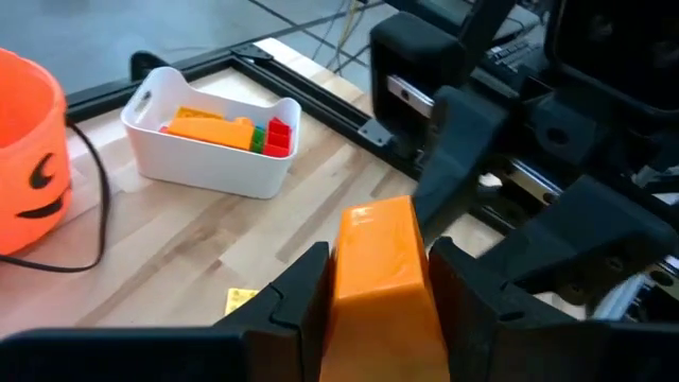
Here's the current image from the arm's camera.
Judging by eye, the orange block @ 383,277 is 0.073 metres from the camera.
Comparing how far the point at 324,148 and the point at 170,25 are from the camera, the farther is the point at 170,25.
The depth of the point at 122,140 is 0.459 metres.
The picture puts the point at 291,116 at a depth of 0.495 metres.
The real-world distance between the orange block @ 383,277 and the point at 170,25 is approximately 3.079 metres.
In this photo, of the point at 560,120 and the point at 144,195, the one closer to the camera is the point at 560,120.
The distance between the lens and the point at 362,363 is 0.076 metres.
